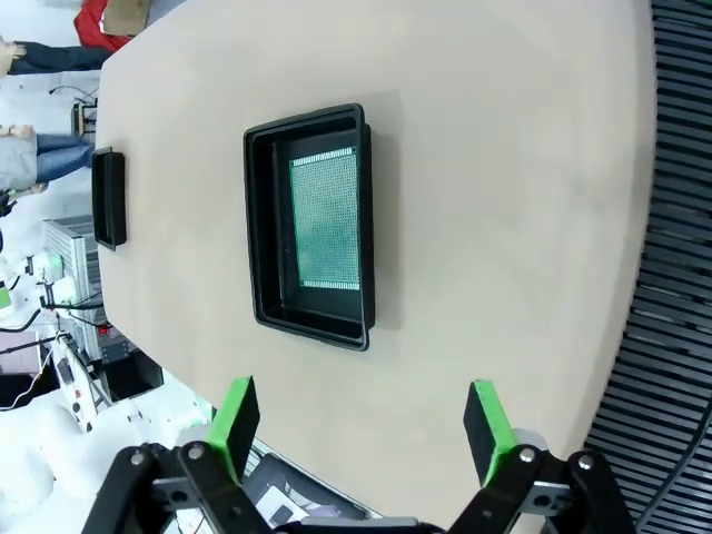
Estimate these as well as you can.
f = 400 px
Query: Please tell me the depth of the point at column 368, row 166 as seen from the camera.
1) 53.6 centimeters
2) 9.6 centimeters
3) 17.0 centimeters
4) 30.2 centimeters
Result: 4)
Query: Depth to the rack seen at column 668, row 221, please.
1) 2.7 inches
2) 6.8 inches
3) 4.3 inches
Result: 2)
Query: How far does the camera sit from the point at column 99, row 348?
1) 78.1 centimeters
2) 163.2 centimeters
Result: 2)
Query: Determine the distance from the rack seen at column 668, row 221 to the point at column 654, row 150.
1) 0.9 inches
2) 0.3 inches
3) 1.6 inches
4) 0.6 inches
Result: 3)
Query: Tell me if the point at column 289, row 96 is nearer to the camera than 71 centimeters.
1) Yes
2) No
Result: 1)
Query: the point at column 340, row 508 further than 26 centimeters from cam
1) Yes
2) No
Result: 1)
